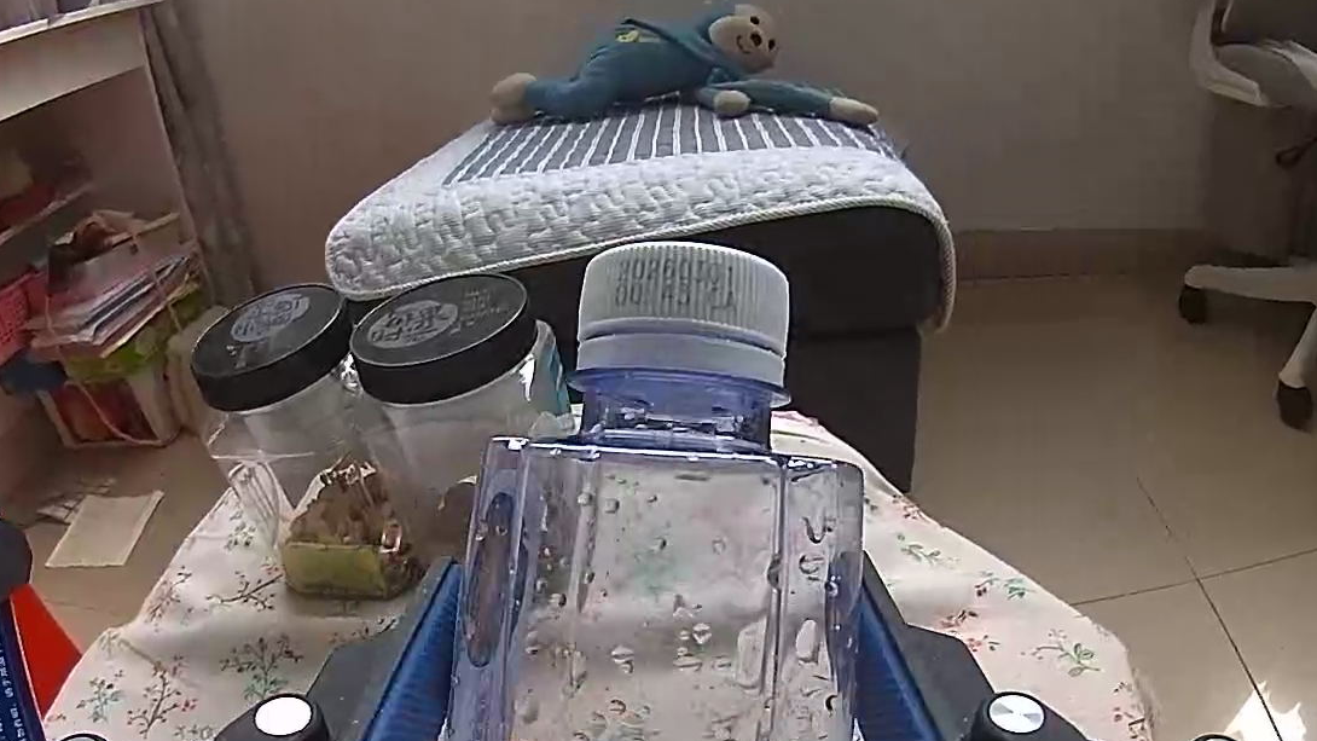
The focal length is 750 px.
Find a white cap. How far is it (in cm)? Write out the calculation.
Location: (656, 304)
Endpoints: (580, 300), (788, 318)
Size in pixels = sqrt((788 - 580)^2 + (318 - 300)^2) = 209 px
True size ≈ 3.1 cm
Distance from the camera = focal length * true size / size in pixels = 750 * 3.1 / 209 = 11.1 cm
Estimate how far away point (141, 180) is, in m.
1.095
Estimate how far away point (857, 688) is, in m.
0.099
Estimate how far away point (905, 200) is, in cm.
55.6
